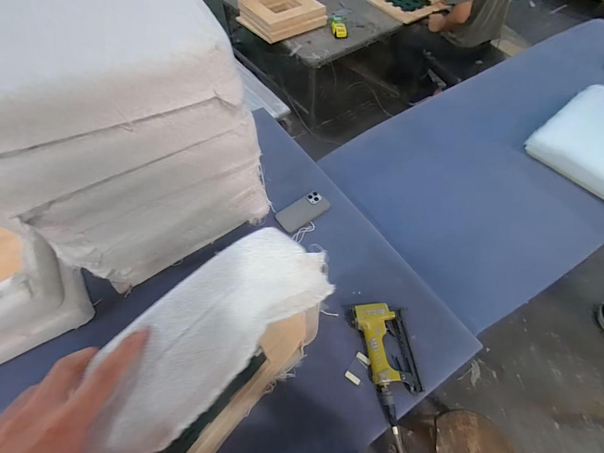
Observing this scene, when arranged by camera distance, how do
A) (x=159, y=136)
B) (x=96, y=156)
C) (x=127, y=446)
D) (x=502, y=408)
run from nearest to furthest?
(x=127, y=446)
(x=96, y=156)
(x=159, y=136)
(x=502, y=408)

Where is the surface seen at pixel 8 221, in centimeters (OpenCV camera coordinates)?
(-43.5, -0.7, 44.0)

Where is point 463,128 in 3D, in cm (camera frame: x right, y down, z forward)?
(65.2, -39.7, 119.9)

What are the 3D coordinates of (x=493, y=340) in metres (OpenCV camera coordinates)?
(0.952, 0.564, 1.474)

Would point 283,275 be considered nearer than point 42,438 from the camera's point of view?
No

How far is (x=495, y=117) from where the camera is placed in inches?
46.14

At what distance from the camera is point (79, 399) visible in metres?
0.241

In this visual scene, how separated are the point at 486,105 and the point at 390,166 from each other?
547 millimetres

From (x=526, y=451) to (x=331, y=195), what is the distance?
1.369m

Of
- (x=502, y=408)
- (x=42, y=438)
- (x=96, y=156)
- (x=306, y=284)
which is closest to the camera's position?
(x=42, y=438)

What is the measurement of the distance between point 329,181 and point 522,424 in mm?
1367

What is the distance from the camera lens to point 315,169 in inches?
41.17

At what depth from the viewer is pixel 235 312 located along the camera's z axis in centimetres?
31.3

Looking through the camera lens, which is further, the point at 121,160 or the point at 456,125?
the point at 456,125

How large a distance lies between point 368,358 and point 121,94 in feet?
2.250

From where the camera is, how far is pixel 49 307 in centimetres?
66.0

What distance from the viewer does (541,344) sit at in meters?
1.465

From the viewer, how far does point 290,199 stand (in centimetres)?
93.7

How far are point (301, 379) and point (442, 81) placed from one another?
2502 millimetres

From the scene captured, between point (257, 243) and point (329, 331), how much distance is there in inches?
17.07

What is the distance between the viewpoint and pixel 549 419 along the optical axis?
51.12 inches

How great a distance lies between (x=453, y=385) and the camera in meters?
1.375

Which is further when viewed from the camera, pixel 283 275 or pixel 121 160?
pixel 121 160
